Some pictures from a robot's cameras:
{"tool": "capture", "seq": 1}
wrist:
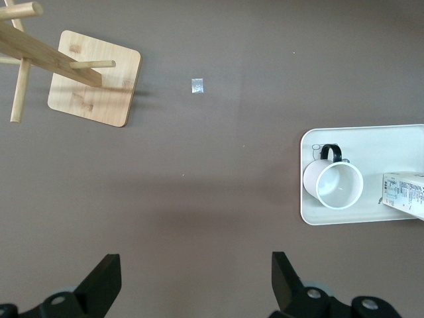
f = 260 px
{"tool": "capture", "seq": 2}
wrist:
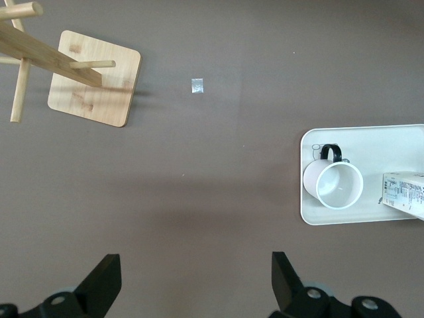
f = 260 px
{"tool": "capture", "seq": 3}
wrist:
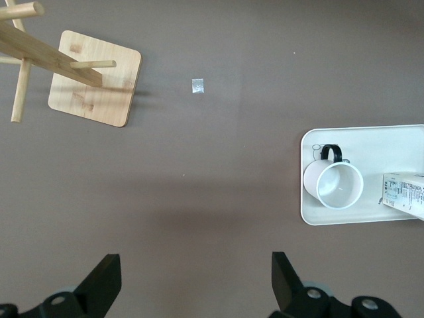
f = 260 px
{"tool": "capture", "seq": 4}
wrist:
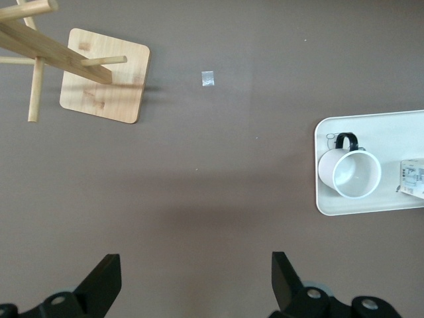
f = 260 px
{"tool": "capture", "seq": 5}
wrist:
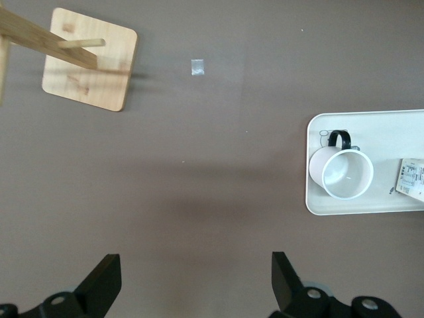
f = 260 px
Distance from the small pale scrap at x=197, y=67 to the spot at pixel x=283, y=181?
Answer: 29.4 cm
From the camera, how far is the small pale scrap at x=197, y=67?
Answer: 50.5 cm
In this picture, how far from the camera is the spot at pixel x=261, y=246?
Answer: 57.5 cm
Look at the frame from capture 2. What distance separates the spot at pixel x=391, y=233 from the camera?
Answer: 60.2 cm
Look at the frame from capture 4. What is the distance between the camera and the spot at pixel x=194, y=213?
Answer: 57.2 cm
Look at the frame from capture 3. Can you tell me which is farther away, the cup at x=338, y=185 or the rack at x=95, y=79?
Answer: The cup
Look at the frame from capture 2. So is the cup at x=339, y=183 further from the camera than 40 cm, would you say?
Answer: Yes
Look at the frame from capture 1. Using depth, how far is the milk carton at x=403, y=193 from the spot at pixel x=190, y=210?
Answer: 45.9 cm
